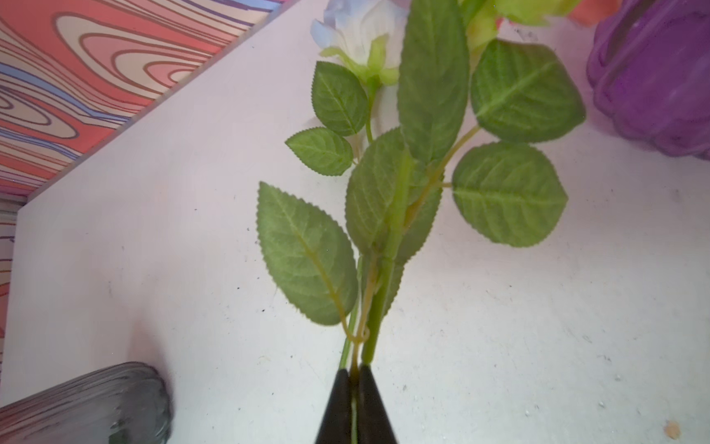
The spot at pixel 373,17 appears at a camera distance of 7.1 inches.
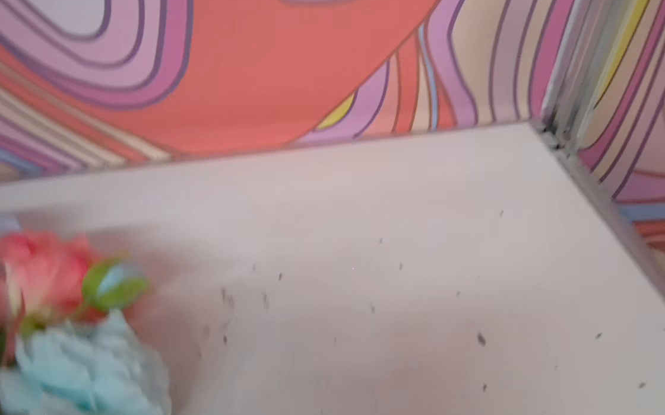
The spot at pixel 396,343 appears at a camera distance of 9.8 inches.
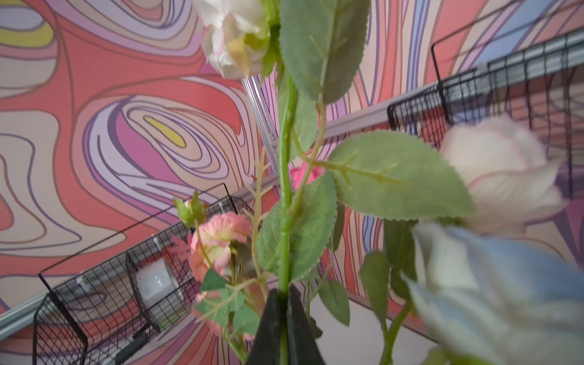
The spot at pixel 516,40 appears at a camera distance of 9.5 inches.
